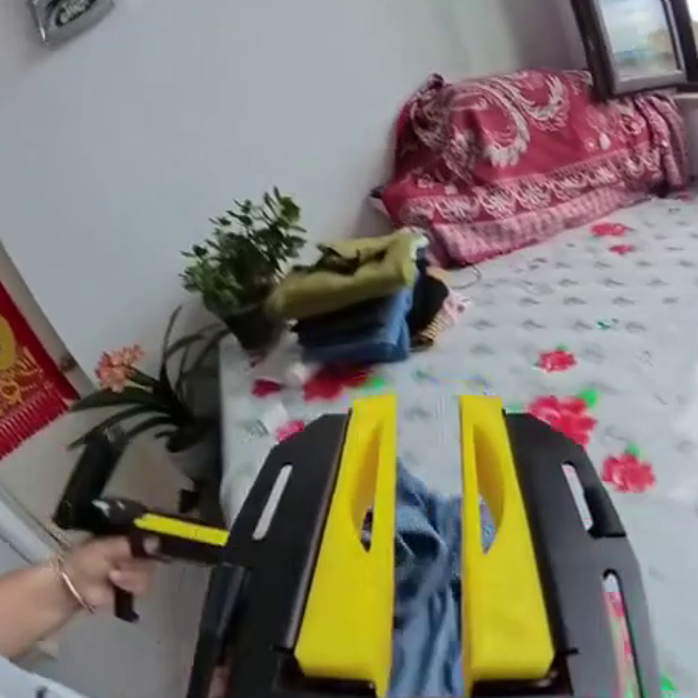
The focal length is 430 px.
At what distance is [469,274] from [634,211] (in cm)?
67.6

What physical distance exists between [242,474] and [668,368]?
77.7cm

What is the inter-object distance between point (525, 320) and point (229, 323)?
775 millimetres

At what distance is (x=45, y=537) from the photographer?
181.6cm

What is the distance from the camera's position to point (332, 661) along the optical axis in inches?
2.15

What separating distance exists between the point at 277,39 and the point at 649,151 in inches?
53.89

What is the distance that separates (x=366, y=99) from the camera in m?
1.505

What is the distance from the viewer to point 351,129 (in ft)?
5.028

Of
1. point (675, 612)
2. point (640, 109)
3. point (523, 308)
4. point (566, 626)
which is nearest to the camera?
point (566, 626)

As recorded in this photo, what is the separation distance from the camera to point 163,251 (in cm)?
149.9

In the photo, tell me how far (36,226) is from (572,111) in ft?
6.173

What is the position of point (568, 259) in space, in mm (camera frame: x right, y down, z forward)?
(596, -265, 1094)

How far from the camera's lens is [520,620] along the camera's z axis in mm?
56

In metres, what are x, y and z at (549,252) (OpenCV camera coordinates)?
(0.578, -0.297, 1.176)

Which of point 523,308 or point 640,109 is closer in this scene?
point 523,308

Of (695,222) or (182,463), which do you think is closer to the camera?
(695,222)

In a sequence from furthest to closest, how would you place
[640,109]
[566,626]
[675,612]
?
[640,109] → [675,612] → [566,626]

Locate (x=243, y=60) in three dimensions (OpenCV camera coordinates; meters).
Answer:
(-0.395, -1.024, 1.362)

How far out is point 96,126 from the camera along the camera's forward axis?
129.8 cm

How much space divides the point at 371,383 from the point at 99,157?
1274 millimetres

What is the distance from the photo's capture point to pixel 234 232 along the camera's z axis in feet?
4.057

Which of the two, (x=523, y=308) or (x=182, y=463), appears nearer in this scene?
(x=523, y=308)

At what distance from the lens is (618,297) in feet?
2.734
